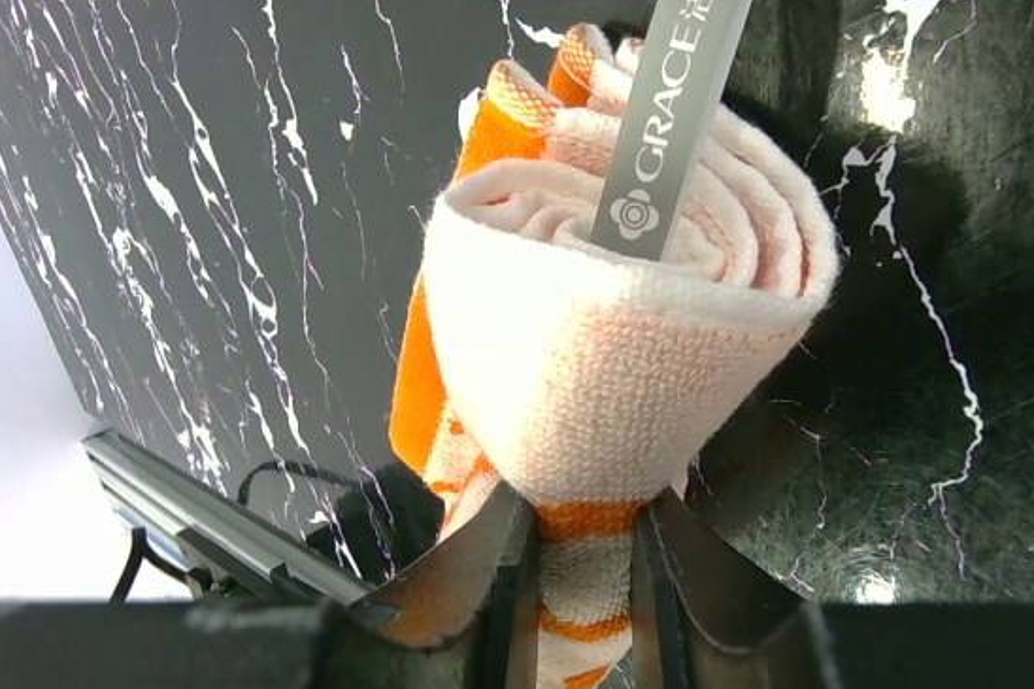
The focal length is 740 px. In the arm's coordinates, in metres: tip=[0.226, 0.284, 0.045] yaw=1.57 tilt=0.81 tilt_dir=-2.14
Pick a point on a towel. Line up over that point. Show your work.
Towel: pixel (572, 370)
Where the gripper would land: (683, 413)
Error right in the picture ≈ 0.021 m (as if seen from straight overhead; perspective puts the point's pixel left of the landing spot)
Error up in the picture ≈ 0.040 m
Picture right, in the arm's axes = (cos(yaw), sin(yaw)) = (cos(1.57), sin(1.57)) = (0.001, 1.000)
Picture up, in the arm's axes = (-sin(yaw), cos(yaw)) = (-1.000, 0.001)
Move = error right × picture right + error up × picture up = 0.021 × (0.001, 1.000) + 0.040 × (-1.000, 0.001) = (-0.040, 0.021) m
Target = tip + move = (0.226, 0.284) + (-0.040, 0.021) = (0.186, 0.305) m
Distance to move = √((-0.040)² + 0.021²) = 0.045 m
Lined up before moving (within 0.02 m)? 0.045 ≥ 0.02, so no
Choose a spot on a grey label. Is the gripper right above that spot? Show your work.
Grey label: pixel (702, 8)
Where the gripper would land: (683, 413)
Error right in the picture ≈ 0.009 m
Error up in the picture ≈ 0.085 m
Picture right, in the arm's axes = (cos(yaw), sin(yaw)) = (cos(1.57), sin(1.57)) = (0.001, 1.000)
Picture up, in the arm's axes = (-sin(yaw), cos(yaw)) = (-1.000, 0.001)
Move = error right × picture right + error up × picture up = 0.009 × (0.001, 1.000) + 0.085 × (-1.000, 0.001) = (-0.085, 0.009) m
Target = tip + move = (0.226, 0.284) + (-0.085, 0.009) = (0.141, 0.293) m
Distance to move = √((-0.085)² + 0.009²) = 0.085 m
Lined up (within 0.02 m)? 0.085 ≥ 0.02, so no
